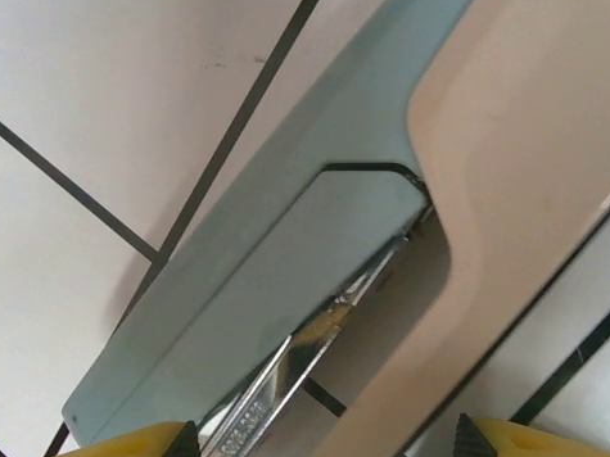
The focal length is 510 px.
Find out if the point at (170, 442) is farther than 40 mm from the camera yes
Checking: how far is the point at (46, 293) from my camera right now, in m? I'd say 0.161 m.
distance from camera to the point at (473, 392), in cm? Roughly 11.9 cm from the viewpoint.
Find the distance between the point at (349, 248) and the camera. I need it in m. 0.089 m.
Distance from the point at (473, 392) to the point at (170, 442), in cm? Just about 7.4 cm.
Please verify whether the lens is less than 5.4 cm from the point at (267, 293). no
